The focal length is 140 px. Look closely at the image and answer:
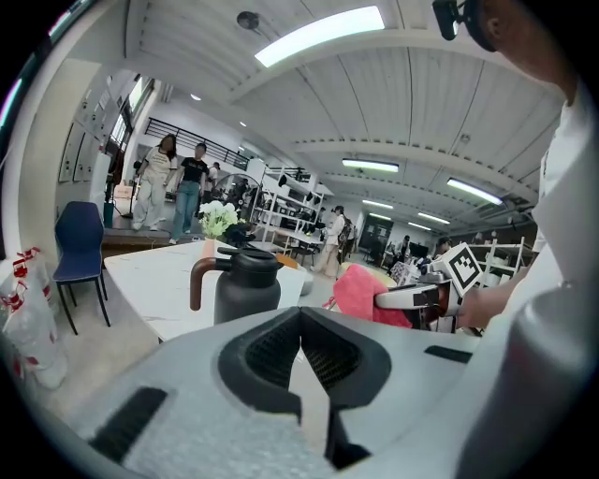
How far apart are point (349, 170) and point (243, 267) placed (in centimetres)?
454.7

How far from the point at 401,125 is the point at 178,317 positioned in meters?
2.97

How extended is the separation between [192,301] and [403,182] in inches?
186.38

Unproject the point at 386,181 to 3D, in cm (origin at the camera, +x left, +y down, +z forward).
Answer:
(-264.0, -169.4, 372.7)

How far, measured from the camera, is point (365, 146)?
2.38 meters

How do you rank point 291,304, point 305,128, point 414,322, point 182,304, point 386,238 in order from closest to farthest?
1. point 414,322
2. point 182,304
3. point 291,304
4. point 305,128
5. point 386,238

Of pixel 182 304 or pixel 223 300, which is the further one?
pixel 182 304

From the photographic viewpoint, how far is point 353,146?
251.7 cm

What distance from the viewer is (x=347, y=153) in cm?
301.1

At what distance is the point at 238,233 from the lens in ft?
8.31

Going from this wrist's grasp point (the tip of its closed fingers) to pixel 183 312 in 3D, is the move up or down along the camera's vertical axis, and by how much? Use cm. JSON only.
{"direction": "down", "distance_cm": 14.5}

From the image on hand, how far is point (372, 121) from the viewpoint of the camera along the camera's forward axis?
1.71 meters

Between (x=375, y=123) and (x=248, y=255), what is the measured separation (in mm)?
2739

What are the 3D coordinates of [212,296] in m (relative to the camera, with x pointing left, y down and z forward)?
(0.278, 0.190, 0.395)

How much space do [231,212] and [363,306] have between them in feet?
1.91

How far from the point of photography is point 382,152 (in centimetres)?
223.6

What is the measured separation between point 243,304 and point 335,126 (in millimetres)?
3044

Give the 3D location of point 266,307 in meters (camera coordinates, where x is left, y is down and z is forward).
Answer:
(0.062, 0.132, 0.246)

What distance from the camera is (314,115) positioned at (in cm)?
202.1

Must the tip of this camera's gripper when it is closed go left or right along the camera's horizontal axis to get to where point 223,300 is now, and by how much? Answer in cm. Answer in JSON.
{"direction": "left", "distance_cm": 14.7}

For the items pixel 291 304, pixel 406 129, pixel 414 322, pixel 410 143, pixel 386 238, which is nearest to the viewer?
pixel 414 322

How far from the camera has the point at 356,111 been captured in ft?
5.41

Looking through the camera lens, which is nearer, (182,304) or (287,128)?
(182,304)

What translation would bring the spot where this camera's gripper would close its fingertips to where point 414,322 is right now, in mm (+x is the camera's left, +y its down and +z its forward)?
(-199, 100, 79)

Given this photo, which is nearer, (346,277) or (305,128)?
(346,277)

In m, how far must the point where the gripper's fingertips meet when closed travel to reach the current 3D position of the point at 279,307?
0.40

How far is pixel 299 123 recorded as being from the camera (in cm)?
235.5
